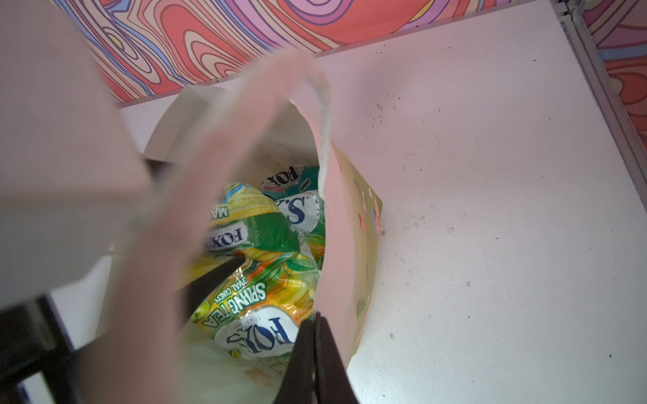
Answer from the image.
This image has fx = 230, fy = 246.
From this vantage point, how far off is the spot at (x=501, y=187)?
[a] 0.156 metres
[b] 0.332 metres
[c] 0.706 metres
b
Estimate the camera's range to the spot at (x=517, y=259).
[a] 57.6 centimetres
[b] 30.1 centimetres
b
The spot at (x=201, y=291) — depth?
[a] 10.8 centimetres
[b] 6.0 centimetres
a
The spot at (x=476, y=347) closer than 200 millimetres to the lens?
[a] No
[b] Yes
a
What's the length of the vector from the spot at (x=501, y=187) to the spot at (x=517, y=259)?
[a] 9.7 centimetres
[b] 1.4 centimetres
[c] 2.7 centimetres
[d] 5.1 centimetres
a
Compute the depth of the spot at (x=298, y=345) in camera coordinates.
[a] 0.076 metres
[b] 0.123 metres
a
